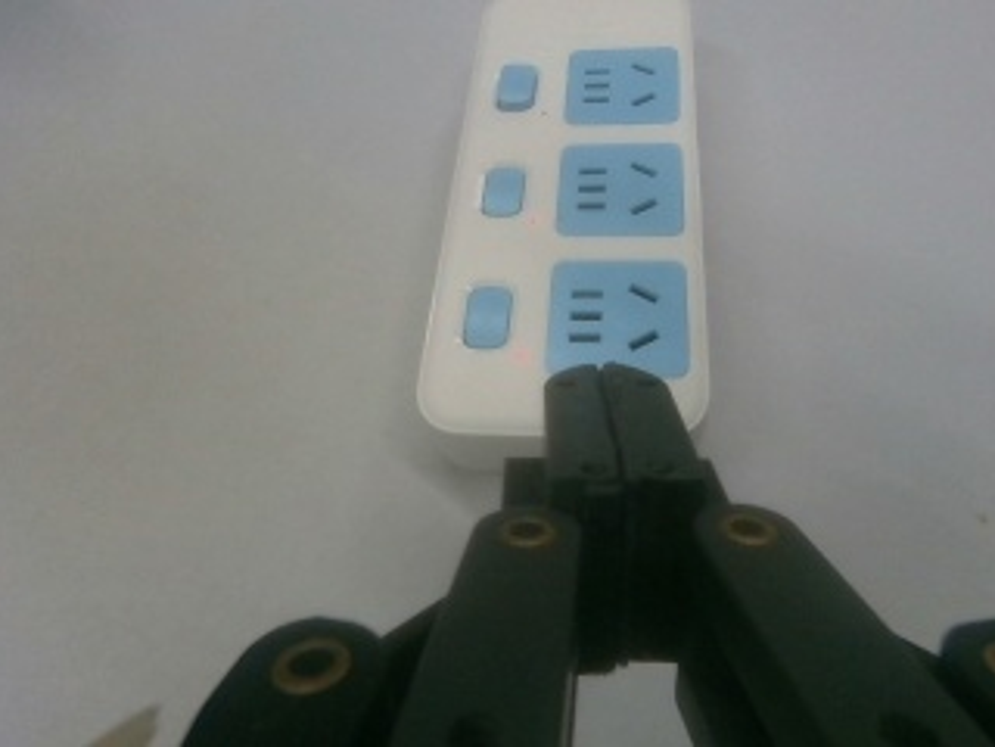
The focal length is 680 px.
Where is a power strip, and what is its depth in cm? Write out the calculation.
Position in the image: (570, 287)
Endpoints: (446, 234), (701, 234)
Apparent size = 701 − 446 = 255 px
Actual size ≈ 6.9 cm
Distance from the camera = focal length × actual size / apparent size = 680 × 6.9 / 255 = 18.4 cm
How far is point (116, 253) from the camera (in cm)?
23.3
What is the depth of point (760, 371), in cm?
19.2
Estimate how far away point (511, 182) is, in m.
0.194
